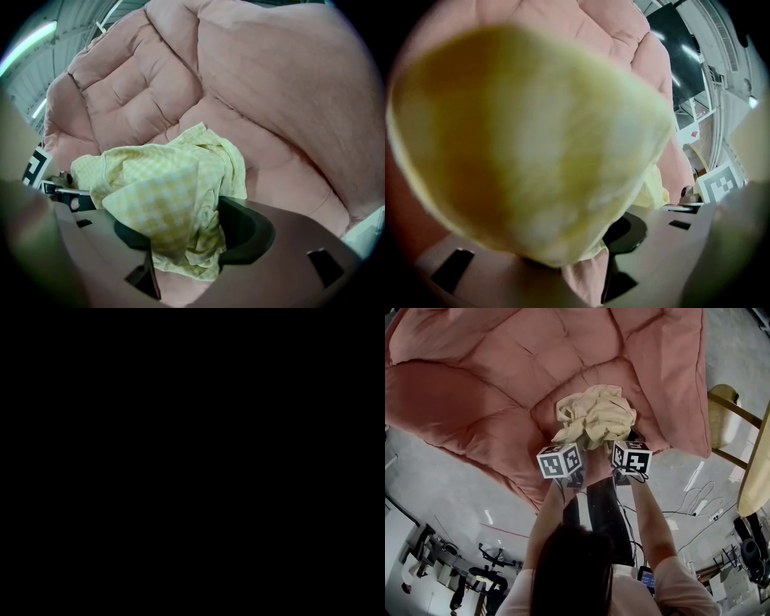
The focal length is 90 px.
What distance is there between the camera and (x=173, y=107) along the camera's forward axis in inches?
8.55

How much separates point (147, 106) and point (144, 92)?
0.047 metres

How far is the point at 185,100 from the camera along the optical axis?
0.210 m

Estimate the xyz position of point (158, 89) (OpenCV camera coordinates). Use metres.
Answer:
(-0.086, -0.168, 0.207)

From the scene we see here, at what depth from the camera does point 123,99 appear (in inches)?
8.56

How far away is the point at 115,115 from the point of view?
0.738ft

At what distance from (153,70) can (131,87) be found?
8.2 centimetres

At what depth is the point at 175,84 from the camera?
200mm

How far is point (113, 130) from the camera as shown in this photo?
0.742 feet

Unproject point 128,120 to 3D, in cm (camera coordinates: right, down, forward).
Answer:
(-18.4, -9.3, 22.8)

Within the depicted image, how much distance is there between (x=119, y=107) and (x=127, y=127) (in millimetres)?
80

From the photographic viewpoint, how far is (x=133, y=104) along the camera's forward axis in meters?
0.223

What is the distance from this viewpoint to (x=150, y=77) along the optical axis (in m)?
0.198

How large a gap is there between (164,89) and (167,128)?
0.104 meters

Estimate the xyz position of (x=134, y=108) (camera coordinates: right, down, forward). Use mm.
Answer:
(-161, -125, 222)

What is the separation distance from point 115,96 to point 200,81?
0.854 feet

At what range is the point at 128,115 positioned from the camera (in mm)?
226
